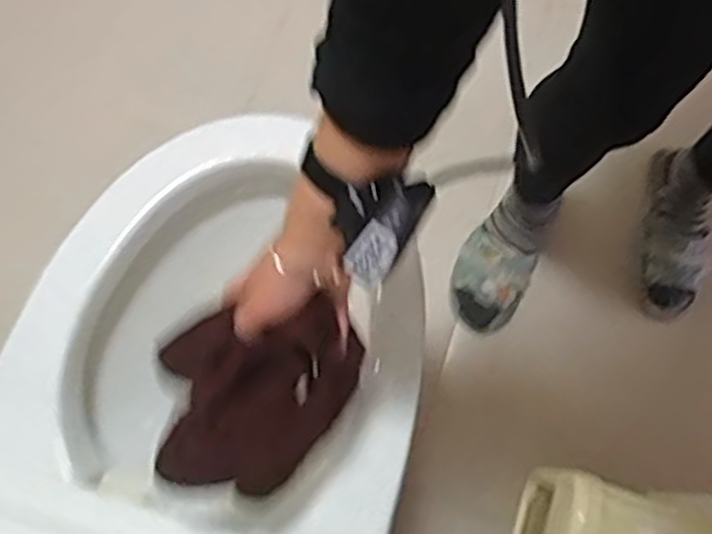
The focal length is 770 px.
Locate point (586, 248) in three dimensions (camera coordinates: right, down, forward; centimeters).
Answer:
(33.2, -2.6, 110.1)

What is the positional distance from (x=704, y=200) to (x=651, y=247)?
3.72 inches

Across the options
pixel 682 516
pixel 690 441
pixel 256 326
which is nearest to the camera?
pixel 682 516

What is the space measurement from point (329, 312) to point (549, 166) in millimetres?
459

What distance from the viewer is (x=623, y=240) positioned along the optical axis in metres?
1.096

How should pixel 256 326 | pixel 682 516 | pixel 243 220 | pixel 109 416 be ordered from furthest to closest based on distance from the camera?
pixel 243 220 → pixel 109 416 → pixel 256 326 → pixel 682 516

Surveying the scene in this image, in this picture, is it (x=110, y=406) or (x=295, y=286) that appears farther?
(x=110, y=406)

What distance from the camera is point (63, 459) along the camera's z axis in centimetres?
68.4

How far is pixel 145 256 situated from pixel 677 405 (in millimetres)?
722

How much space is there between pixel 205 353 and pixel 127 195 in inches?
9.09

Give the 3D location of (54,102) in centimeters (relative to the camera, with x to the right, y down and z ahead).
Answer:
(-55.7, -30.5, 145.6)

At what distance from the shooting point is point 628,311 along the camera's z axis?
108.3cm

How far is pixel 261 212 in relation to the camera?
0.857 metres

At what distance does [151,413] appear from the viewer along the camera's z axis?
766 millimetres

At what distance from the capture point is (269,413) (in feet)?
1.880

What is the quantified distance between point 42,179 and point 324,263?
106.2 centimetres

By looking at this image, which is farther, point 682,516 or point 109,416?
point 109,416

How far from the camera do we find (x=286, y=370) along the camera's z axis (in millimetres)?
571

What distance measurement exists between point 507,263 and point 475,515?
0.343 meters

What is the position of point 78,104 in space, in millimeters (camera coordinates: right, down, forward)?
(-521, -306, 1475)

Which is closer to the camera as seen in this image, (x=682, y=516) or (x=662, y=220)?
(x=682, y=516)

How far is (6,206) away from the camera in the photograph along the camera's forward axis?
4.471 ft

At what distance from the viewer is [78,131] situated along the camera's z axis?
1475 millimetres
